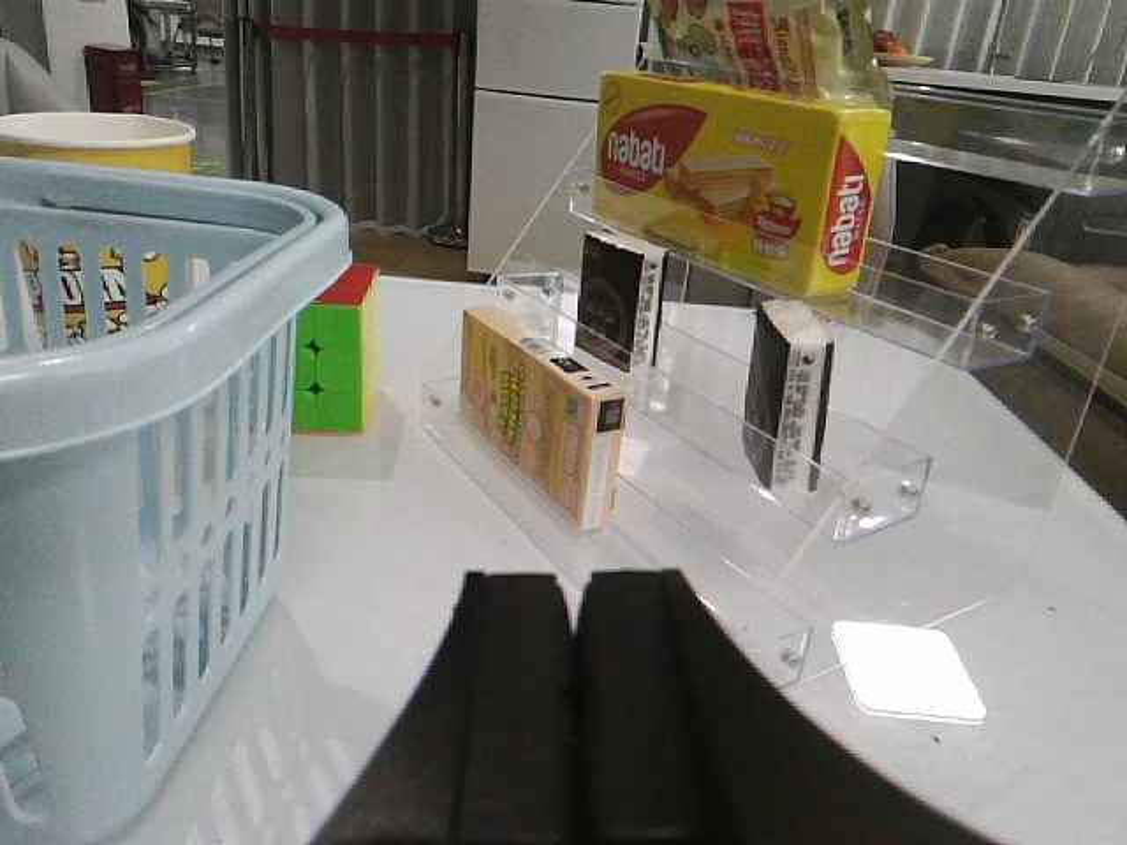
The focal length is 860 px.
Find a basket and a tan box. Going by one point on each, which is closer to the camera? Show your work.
Basket: pixel (162, 544), depth ≈ 26.5 cm
Tan box: pixel (553, 414), depth ≈ 48.3 cm
Comparison: 26.5 < 48.3
Closer to the camera: basket
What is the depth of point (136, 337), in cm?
20.9
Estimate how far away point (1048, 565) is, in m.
0.506
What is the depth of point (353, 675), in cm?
37.6
